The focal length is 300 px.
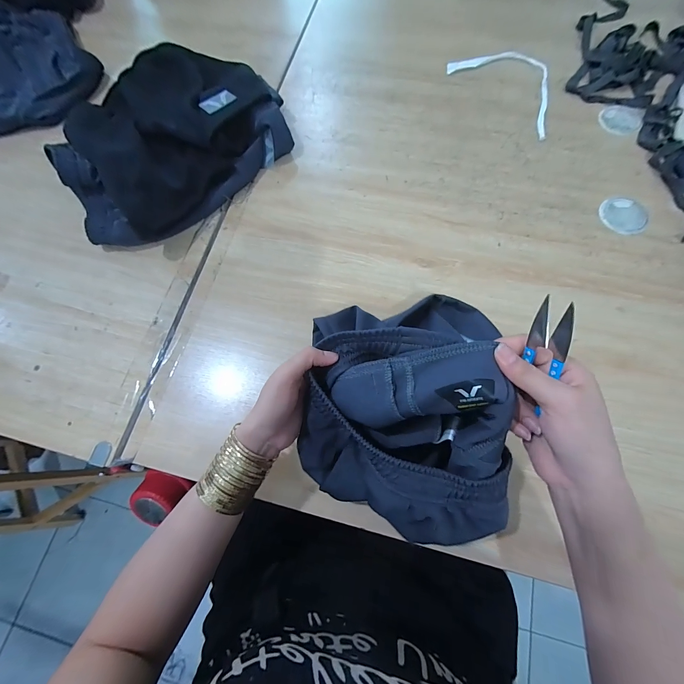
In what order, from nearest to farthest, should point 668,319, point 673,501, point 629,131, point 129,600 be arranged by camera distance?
point 129,600, point 673,501, point 668,319, point 629,131

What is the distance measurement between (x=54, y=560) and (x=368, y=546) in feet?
4.556

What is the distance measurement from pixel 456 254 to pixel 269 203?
304 mm

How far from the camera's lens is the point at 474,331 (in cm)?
37.6

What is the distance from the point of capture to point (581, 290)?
1.377 feet

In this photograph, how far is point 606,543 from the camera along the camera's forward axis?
206 millimetres

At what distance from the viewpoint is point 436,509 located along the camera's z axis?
27.2 centimetres

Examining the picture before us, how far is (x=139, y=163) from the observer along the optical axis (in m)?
0.431

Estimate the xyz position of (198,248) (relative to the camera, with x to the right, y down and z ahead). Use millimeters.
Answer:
(-220, -144, 465)

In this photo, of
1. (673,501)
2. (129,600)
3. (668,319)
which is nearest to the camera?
(129,600)

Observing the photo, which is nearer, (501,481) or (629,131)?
(501,481)

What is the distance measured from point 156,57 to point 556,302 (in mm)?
773

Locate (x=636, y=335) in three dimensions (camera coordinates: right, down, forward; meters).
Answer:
(0.384, -0.008, 0.395)

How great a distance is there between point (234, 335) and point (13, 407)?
31.6 cm

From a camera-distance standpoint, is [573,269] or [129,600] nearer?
[129,600]

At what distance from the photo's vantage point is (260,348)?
1.366ft

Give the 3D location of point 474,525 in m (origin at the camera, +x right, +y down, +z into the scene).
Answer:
(0.123, 0.171, 0.281)

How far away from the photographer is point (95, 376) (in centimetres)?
40.3

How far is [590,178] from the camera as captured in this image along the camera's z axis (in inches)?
18.68

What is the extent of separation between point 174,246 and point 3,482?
85.8 cm

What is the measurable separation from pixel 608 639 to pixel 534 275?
0.384m

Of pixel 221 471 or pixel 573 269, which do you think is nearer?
pixel 221 471

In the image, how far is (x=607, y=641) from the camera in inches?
8.62
